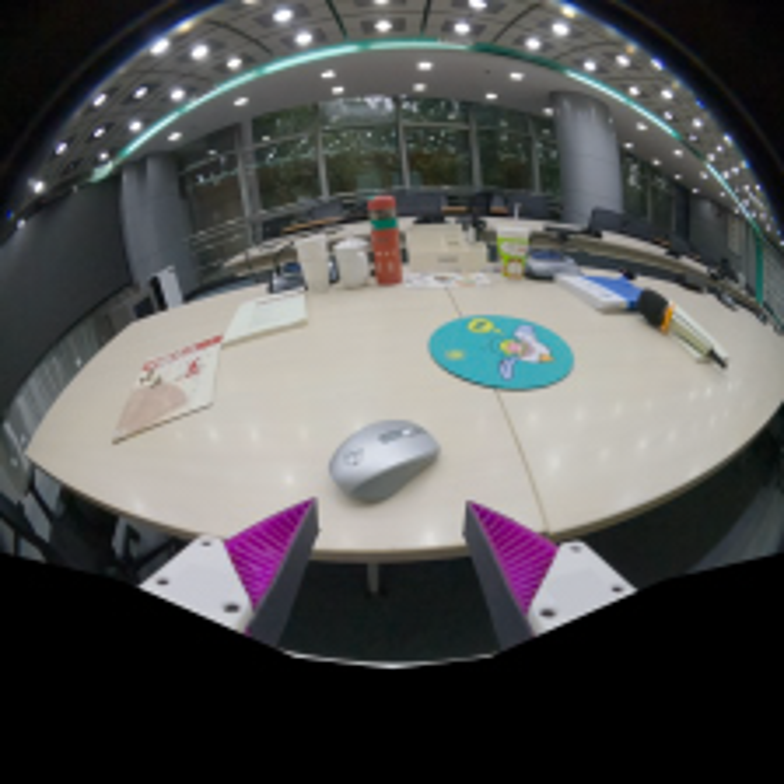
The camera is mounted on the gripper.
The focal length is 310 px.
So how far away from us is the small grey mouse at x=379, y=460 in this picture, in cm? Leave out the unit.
24
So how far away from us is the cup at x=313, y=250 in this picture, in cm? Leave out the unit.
66
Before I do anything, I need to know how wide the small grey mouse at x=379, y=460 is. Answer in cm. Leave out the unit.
6
